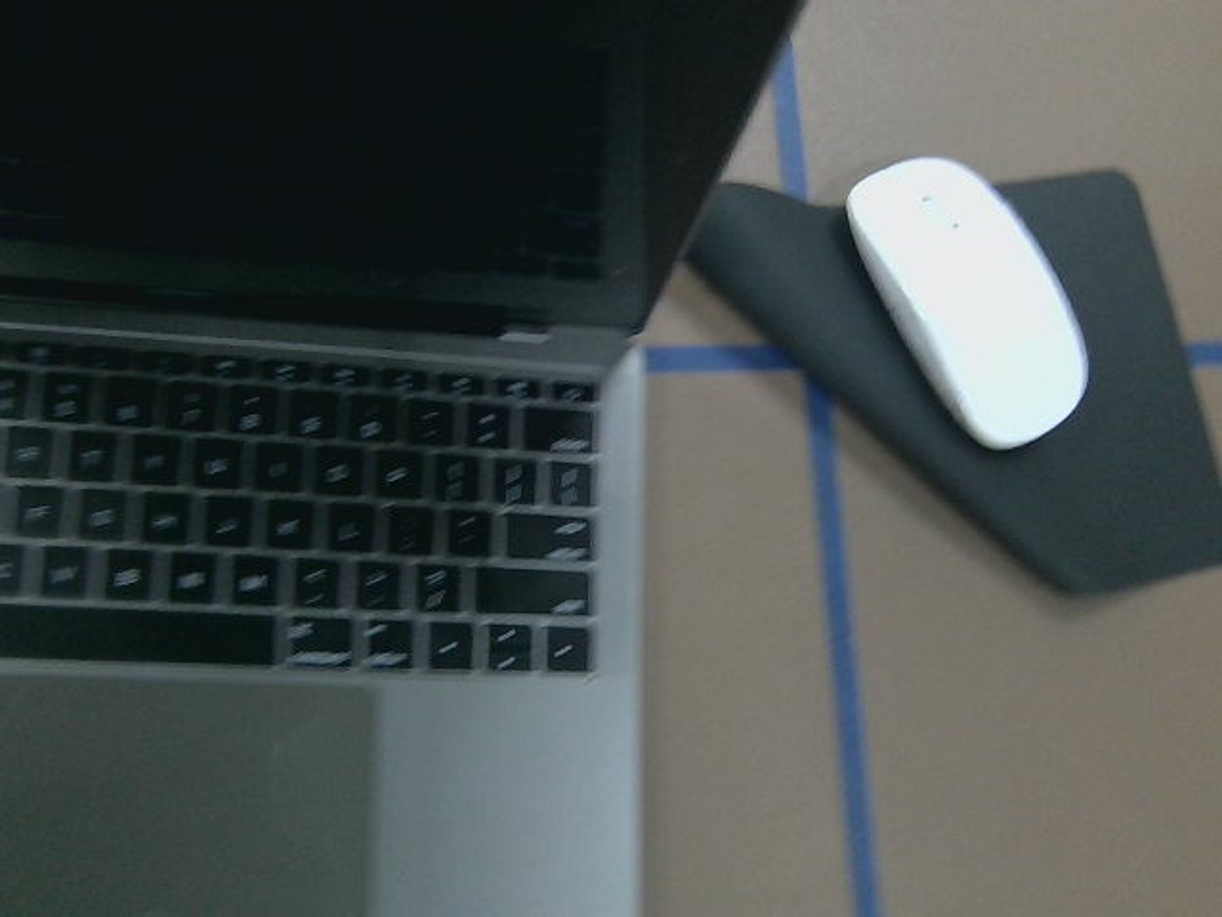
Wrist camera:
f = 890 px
The mouse at (969, 287) is approximately 0.07 metres in width.
From one end to the other, the mouse at (969, 287) is roughly 0.11 metres.
The mouse at (969, 287) appears at a camera distance of 0.33 metres.
